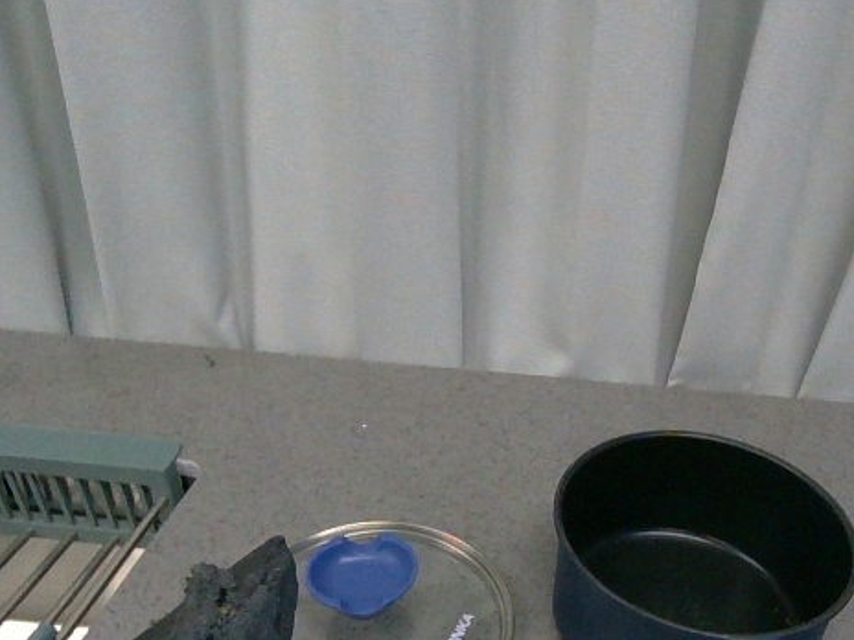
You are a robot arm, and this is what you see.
[request] Compute the distance along the gripper's forward axis from the finger tips to the pot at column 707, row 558. Use inches.
[reply] I'd say 12.4 in.
[request] What's the horizontal offset of the pot from the tool tip in this view? Use inches.
[reply] Maybe 4.4 in to the right.
